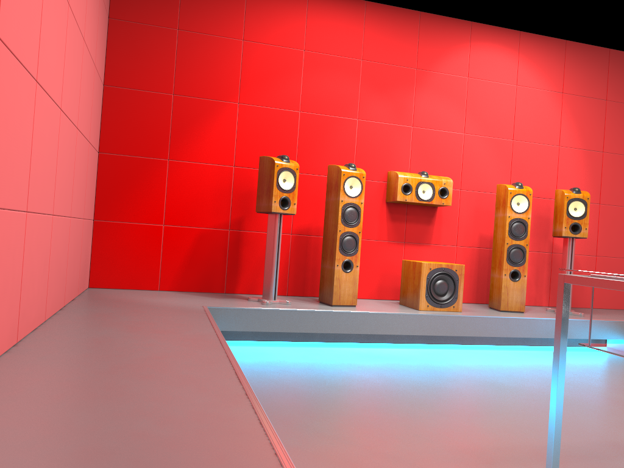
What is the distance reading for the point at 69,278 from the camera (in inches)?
123

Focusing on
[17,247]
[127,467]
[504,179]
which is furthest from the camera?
[504,179]

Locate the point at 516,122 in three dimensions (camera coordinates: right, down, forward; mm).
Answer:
(1862, -1013, 4922)

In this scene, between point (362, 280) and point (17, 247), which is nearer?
point (17, 247)

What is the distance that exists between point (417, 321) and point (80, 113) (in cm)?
255

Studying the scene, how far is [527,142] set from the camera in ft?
16.3

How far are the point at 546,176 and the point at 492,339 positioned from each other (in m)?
1.76

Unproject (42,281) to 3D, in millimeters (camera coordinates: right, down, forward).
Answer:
(-1205, 212, 2421)

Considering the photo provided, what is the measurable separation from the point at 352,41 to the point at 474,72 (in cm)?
116

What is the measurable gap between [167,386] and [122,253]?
2.61 m

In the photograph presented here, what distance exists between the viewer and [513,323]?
13.2 ft

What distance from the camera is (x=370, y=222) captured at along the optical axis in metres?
4.55

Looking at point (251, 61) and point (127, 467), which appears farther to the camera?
point (251, 61)

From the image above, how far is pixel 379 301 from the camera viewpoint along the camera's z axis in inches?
176

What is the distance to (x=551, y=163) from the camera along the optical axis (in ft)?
16.5

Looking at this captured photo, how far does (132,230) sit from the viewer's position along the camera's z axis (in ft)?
13.3

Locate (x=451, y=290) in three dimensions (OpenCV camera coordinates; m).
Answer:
(1.05, 0.43, 4.08)

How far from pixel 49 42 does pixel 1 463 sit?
5.76 feet

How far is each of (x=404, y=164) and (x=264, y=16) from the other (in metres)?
1.66

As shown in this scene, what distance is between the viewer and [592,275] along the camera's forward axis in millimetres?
1532

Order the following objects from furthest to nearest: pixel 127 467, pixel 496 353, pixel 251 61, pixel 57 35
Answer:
1. pixel 251 61
2. pixel 496 353
3. pixel 57 35
4. pixel 127 467

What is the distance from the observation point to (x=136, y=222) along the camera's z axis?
406 centimetres

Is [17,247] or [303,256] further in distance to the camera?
[303,256]
